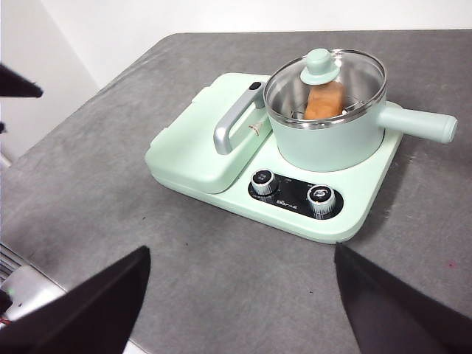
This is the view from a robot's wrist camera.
The camera is separated from the lid @ [361, 73] by 0.441 metres.
The gripper is lined up with the lid @ [361, 73] once it moves 0.158 metres right and 0.039 metres up.
